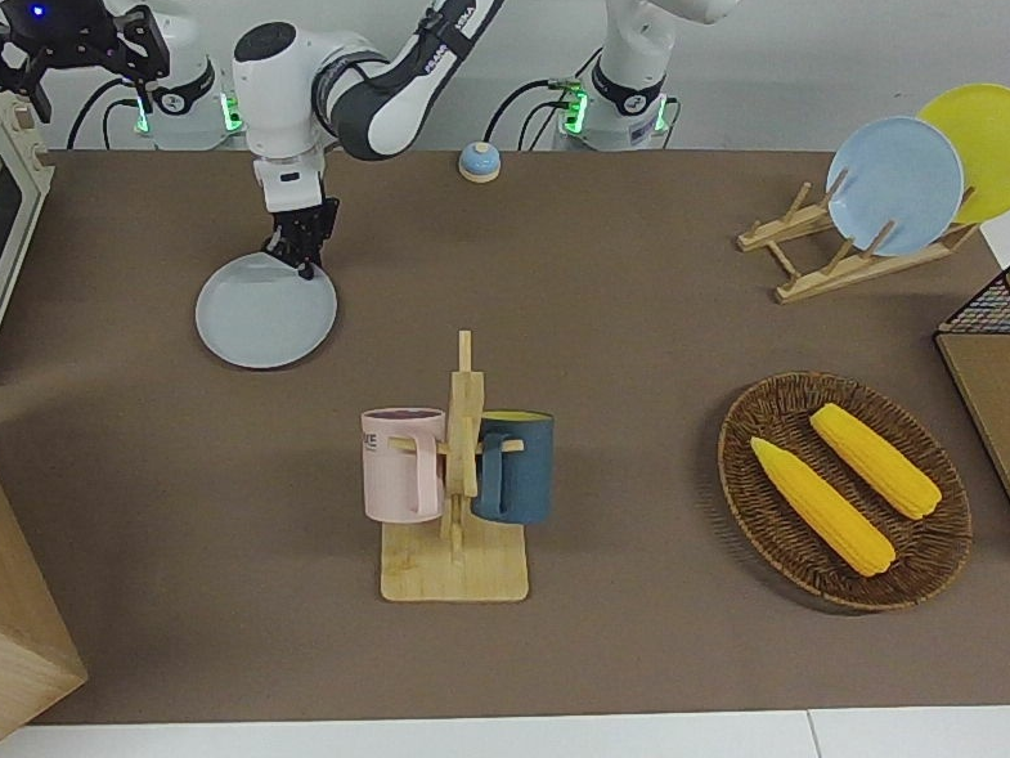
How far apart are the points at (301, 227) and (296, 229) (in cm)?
0.8
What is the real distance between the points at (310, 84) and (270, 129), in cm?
6.7
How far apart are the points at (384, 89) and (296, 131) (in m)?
0.128
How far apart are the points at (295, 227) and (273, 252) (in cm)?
4.4
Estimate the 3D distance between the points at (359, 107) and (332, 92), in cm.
5.2
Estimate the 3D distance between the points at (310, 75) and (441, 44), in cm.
15.4
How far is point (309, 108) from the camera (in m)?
0.889
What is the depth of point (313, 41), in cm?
86.2
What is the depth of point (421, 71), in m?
0.828
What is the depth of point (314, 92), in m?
0.894
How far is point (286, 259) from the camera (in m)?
1.023
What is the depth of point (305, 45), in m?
0.854
